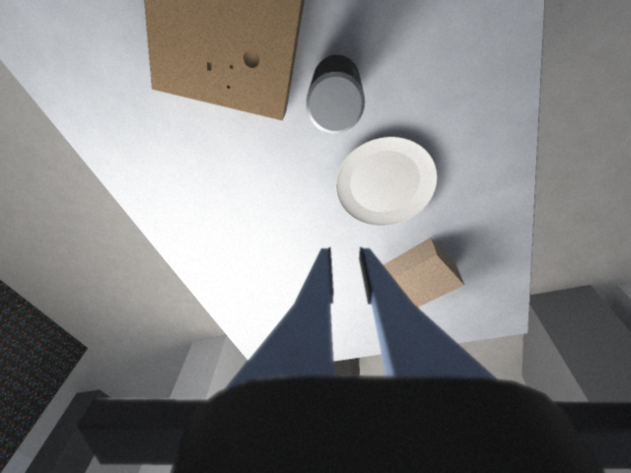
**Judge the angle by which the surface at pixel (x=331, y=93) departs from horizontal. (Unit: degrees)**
0

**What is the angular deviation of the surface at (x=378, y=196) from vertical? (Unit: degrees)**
90

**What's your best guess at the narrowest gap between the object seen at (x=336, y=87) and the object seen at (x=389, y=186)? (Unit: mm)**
65

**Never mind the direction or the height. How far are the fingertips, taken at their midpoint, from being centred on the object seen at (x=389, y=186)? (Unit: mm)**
199

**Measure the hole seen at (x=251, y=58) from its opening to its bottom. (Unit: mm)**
5

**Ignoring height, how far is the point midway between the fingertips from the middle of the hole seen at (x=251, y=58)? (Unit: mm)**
113

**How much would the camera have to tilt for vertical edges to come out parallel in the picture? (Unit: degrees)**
52

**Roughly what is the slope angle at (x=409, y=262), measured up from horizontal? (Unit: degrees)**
89

